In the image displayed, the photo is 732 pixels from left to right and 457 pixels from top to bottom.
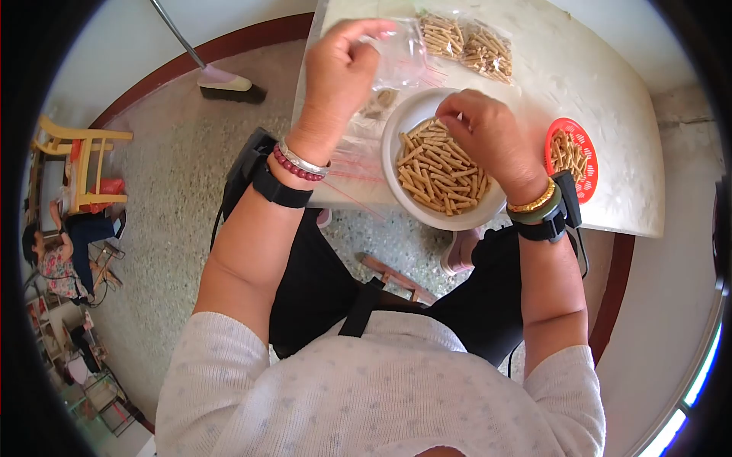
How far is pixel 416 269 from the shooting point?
2.699 ft

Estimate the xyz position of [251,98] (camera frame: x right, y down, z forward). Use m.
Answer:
(-0.476, -0.526, 0.702)

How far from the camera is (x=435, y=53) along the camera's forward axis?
12.09 inches

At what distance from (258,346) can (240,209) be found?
0.140 meters

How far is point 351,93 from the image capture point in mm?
168

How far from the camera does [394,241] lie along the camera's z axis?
811 millimetres

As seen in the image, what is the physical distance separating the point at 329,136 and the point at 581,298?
35.1cm

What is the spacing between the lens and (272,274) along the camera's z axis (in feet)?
0.844

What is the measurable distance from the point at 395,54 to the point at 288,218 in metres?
0.216

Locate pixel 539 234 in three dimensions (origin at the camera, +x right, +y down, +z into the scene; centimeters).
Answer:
(17.7, -0.1, 20.8)

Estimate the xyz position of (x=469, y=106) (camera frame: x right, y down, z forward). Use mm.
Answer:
(95, -130, 198)

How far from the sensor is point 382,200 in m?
0.359

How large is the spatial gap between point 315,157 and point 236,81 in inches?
30.11

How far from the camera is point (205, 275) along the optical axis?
0.219 m

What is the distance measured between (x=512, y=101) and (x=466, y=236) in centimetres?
46.0

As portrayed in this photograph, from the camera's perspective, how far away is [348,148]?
0.339 metres

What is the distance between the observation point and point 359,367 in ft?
0.673

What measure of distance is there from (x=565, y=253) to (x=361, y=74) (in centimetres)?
28.0
